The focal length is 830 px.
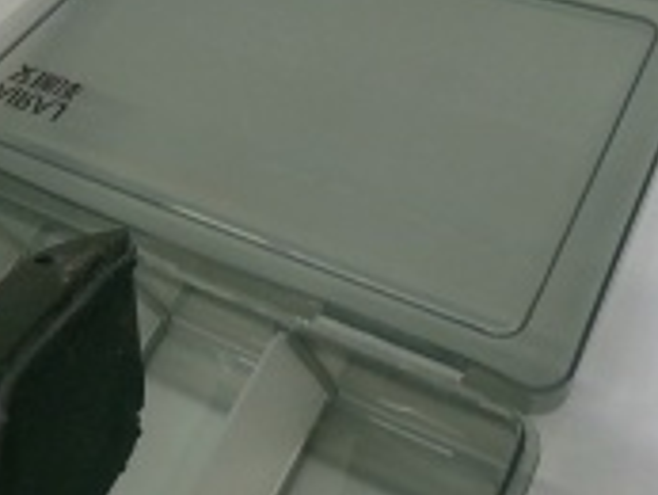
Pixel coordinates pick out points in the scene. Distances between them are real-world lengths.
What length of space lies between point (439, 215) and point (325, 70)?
0.059 metres

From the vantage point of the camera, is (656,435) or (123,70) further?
(123,70)

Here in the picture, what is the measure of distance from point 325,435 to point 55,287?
12.0 centimetres

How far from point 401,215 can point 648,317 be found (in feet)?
0.212

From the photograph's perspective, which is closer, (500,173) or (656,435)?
(656,435)

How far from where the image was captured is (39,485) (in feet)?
0.234

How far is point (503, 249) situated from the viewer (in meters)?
0.199

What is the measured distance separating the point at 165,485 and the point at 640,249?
125 millimetres

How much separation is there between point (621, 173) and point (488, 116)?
0.125ft

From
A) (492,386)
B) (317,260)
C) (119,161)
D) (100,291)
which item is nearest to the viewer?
(100,291)

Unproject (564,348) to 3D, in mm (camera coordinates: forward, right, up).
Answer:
(185, 54, -23)

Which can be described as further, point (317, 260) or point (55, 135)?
point (55, 135)

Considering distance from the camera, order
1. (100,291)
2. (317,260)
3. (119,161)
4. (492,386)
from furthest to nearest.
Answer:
(119,161), (317,260), (492,386), (100,291)

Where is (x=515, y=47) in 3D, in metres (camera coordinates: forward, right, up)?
(0.225, 0.052, 0.055)

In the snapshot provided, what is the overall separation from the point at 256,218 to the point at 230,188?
0.013 m

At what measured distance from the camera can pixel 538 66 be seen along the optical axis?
22.0 cm

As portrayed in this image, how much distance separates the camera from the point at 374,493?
0.182m

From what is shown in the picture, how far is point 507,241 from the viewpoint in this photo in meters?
0.200

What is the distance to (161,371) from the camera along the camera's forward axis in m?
0.208

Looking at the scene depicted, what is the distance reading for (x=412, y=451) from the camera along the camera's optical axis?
0.184 metres

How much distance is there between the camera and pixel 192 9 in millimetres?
256

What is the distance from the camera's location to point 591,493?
17.3 cm

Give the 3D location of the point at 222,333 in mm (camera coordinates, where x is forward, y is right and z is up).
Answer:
(207, -26, -21)
